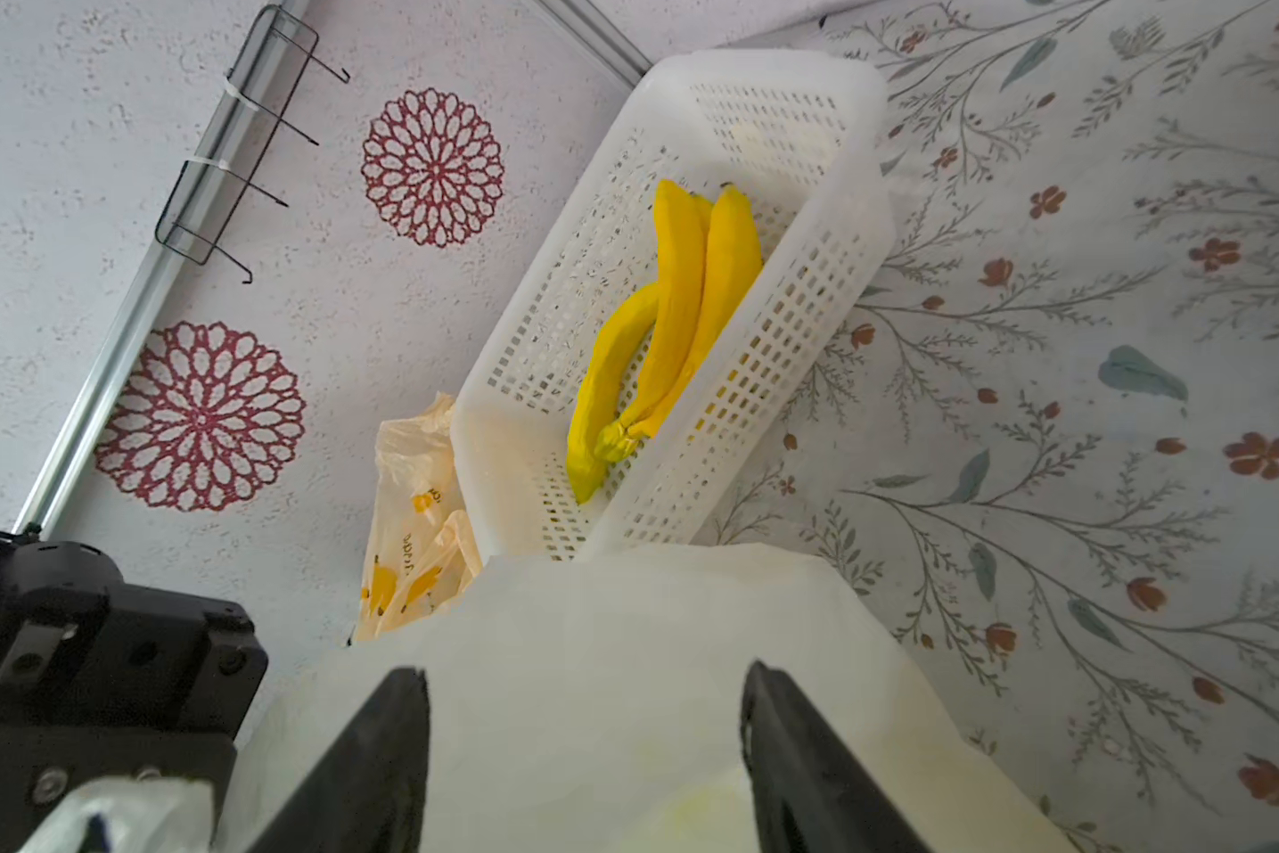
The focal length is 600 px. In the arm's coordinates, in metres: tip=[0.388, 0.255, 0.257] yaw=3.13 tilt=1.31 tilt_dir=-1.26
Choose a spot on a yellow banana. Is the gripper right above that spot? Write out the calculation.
Yellow banana: pixel (626, 326)
Going straight down, the gripper lands at: (1103, 822)
Gap right in the picture ≈ -0.186 m
Gap up in the picture ≈ 0.332 m
Picture right, in the arm's axes = (cos(yaw), sin(yaw)) = (cos(3.13), sin(3.13)) = (-1.000, 0.012)
Picture up, in the arm's axes = (-sin(yaw), cos(yaw)) = (-0.012, -1.000)
Move = gap right · picture right + gap up · picture up = -0.186 · (-1.000, 0.012) + 0.332 · (-0.012, -1.000) = (0.182, -0.334) m
New position = tip + move = (0.388, 0.255) + (0.182, -0.334) = (0.570, -0.079) m
Length of the move = √(0.182² + (-0.334)²) = 0.380 m
Lined up (within 0.02 m)? 0.380 ≥ 0.02, so no
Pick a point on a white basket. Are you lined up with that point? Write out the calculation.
White basket: pixel (757, 118)
Going straight down, the gripper lands at: (1103, 822)
Gap right in the picture ≈ -0.009 m
Gap up in the picture ≈ 0.364 m
Picture right, in the arm's axes = (cos(yaw), sin(yaw)) = (cos(3.13), sin(3.13)) = (-1.000, 0.012)
Picture up, in the arm's axes = (-sin(yaw), cos(yaw)) = (-0.012, -1.000)
Move = gap right · picture right + gap up · picture up = -0.009 · (-1.000, 0.012) + 0.364 · (-0.012, -1.000) = (0.005, -0.364) m
New position = tip + move = (0.388, 0.255) + (0.005, -0.364) = (0.393, -0.109) m
Length of the move = √(0.005² + (-0.364)²) = 0.364 m
Lined up (within 0.02 m)? 0.364 ≥ 0.02, so no
